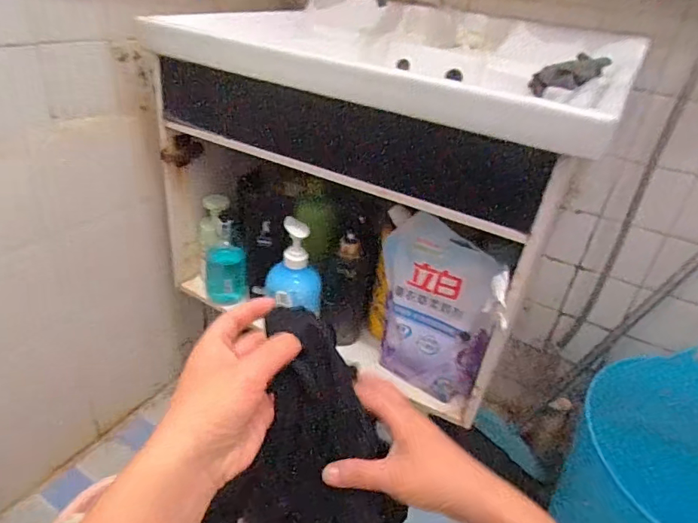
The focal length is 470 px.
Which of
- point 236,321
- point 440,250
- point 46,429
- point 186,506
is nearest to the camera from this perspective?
point 186,506

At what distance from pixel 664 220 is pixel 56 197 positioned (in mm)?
1023

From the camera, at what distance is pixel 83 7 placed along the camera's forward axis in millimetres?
657

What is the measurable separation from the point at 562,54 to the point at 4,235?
87.2cm

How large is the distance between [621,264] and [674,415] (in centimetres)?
28.4

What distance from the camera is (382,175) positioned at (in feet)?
1.936

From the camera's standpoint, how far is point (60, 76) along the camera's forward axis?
25.52 inches

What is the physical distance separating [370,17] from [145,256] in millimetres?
615

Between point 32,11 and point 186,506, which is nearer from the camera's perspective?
point 186,506

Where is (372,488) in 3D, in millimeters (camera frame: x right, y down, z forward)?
(17, 163, 336)

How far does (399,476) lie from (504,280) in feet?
0.923

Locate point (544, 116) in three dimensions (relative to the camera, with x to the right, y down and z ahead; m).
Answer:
(0.180, -0.134, 0.446)

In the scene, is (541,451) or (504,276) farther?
(541,451)

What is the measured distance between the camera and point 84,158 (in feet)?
2.381

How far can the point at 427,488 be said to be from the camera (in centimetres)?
33.0

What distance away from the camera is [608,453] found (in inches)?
33.92

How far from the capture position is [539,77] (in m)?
0.692

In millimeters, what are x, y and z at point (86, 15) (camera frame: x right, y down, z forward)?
(-371, -348, 664)

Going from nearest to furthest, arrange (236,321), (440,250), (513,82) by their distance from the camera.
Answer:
(236,321), (440,250), (513,82)

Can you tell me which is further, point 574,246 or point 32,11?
point 574,246

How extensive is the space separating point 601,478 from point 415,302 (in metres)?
0.530

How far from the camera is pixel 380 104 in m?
0.539

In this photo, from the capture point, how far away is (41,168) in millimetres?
669
